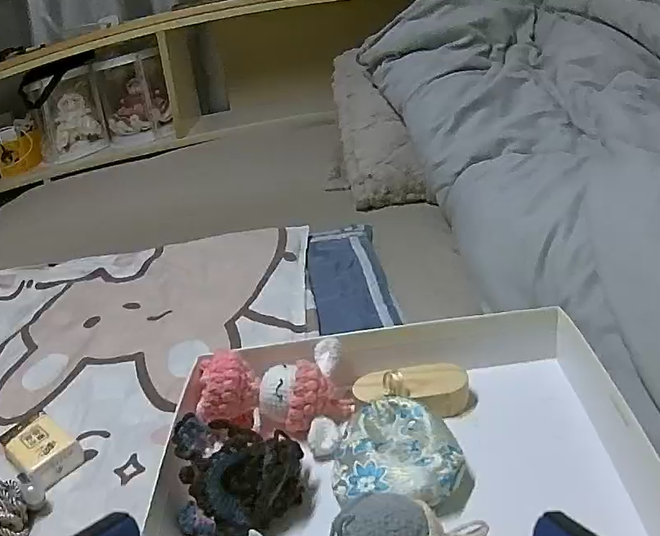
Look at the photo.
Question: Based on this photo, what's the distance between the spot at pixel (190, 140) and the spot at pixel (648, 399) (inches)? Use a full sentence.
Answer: distance from the spot at pixel (190, 140) to the spot at pixel (648, 399) is roughly 45.2 inches

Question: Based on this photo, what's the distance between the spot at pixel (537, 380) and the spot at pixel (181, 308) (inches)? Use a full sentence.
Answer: distance from the spot at pixel (537, 380) to the spot at pixel (181, 308) is roughly 15.8 inches

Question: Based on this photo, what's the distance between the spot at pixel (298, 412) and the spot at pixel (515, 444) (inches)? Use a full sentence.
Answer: distance from the spot at pixel (298, 412) to the spot at pixel (515, 444) is roughly 6.5 inches

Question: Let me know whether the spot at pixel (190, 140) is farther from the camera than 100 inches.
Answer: no

